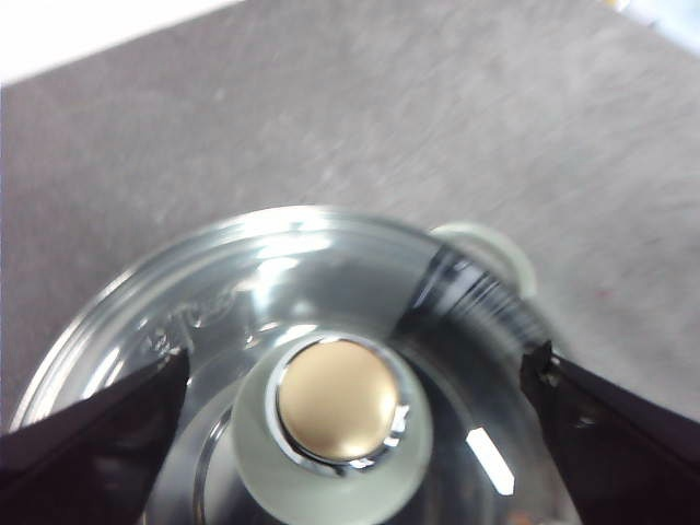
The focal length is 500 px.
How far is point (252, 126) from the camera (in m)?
0.502
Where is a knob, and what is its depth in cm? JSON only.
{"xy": [336, 403], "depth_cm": 16.0}
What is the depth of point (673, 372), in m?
0.405
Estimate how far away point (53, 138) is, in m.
0.462
